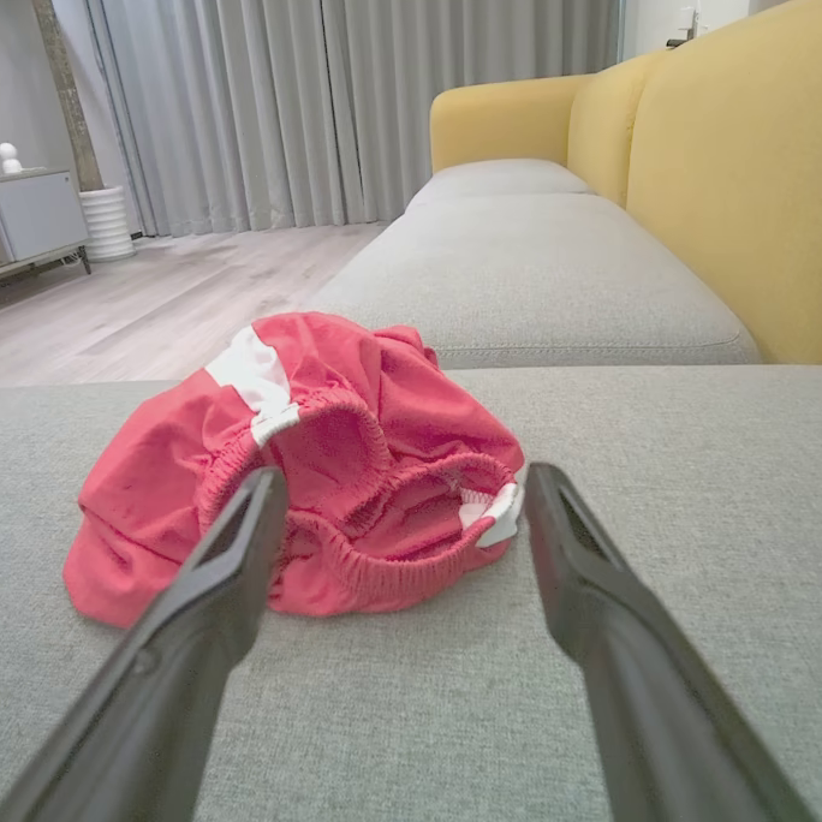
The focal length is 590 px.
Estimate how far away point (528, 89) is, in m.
2.587
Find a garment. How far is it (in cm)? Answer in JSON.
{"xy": [328, 403], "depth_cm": 22.6}
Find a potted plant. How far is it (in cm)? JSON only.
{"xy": [99, 219], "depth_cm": 312.9}
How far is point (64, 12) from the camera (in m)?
3.216
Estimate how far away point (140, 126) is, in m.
3.662
